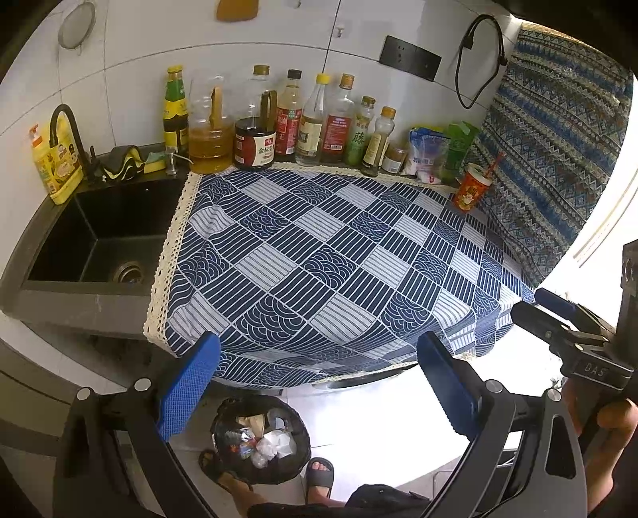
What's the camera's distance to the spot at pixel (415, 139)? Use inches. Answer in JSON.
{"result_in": 24.1}
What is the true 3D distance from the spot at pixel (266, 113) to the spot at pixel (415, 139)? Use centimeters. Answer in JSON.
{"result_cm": 42.6}
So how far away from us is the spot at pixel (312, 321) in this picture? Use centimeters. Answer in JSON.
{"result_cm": 34.2}
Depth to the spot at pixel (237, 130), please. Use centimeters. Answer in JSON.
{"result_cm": 47.7}
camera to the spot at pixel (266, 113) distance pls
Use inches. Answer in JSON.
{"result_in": 17.9}
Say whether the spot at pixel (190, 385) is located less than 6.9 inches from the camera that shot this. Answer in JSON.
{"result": true}
